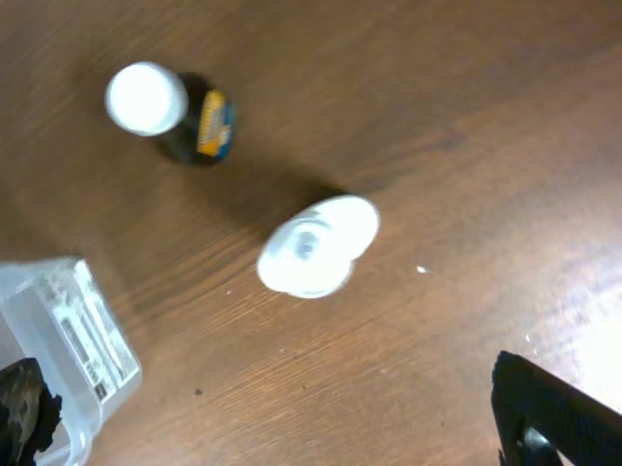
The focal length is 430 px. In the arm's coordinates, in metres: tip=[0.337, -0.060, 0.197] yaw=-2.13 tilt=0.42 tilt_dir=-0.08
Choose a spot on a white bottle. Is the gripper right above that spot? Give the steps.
White bottle: pixel (316, 246)
Going straight down, the gripper lands at: (314, 260)
Error right in the image ≈ 0.009 m
Error up in the image ≈ 0.022 m
Image right, in the arm's axes = (cos(yaw), sin(yaw)) = (cos(-2.13), sin(-2.13)) = (-0.531, -0.848)
Image up, in the arm's axes = (-sin(yaw), cos(yaw)) = (0.848, -0.531)
Move = error right · image right + error up · image up = 0.009 · (-0.531, -0.848) + 0.022 · (0.848, -0.531) = (0.014, -0.019) m
Target = tip + move = (0.337, -0.060) + (0.014, -0.019) = (0.351, -0.079) m
Distance to move = √(0.014² + (-0.019)²) = 0.024 m
Lined up (within 0.02 m)? 0.024 ≥ 0.02, so no
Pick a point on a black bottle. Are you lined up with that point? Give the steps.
Black bottle: pixel (164, 109)
Going straight down, the gripper lands at: (314, 260)
Error right in the image ≈ -0.061 m
Error up in the image ≈ 0.080 m
Image right, in the arm's axes = (cos(yaw), sin(yaw)) = (cos(-2.13), sin(-2.13)) = (-0.531, -0.848)
Image up, in the arm's axes = (-sin(yaw), cos(yaw)) = (0.848, -0.531)
Move = error right · image right + error up · image up = -0.061 · (-0.531, -0.848) + 0.080 · (0.848, -0.531) = (0.100, 0.009) m
Target = tip + move = (0.337, -0.060) + (0.100, 0.009) = (0.437, -0.051) m
Distance to move = √(0.100² + 0.009²) = 0.100 m
Lined up (within 0.02 m)? 0.100 ≥ 0.02, so no
